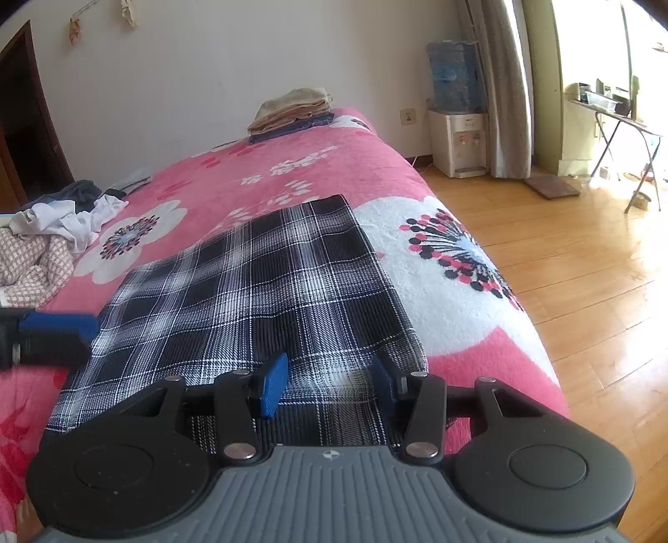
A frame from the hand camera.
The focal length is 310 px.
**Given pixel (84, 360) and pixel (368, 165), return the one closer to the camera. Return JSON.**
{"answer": "pixel (84, 360)"}

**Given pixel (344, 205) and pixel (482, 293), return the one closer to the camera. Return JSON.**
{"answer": "pixel (482, 293)"}

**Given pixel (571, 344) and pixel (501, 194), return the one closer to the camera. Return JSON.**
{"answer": "pixel (571, 344)"}

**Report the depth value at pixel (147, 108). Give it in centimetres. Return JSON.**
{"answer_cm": 141.3}

